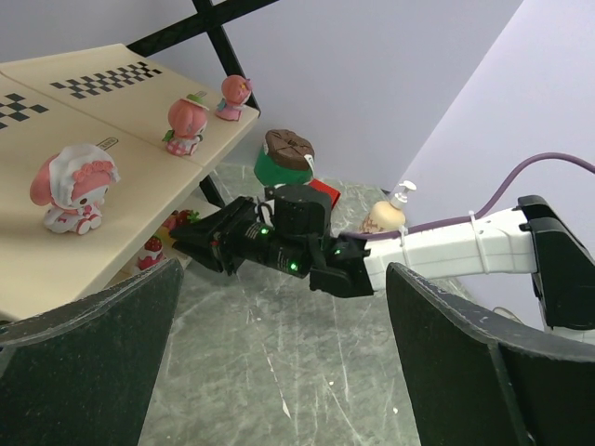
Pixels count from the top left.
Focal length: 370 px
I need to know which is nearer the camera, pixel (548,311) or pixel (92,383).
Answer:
Pixel (92,383), by the look of it.
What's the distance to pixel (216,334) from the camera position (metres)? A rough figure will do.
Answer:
About 0.52 m from the camera.
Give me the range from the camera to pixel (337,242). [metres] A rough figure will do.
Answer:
0.48 m or so.
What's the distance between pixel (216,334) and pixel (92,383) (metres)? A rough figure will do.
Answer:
They're about 0.45 m apart.
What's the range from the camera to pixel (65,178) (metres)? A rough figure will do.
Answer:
Close to 0.22 m.
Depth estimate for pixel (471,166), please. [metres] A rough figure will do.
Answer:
0.96 m, roughly.
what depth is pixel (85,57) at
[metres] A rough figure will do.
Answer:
I'd say 0.48 m.
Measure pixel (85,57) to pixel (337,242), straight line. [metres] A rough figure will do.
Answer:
About 0.42 m apart.
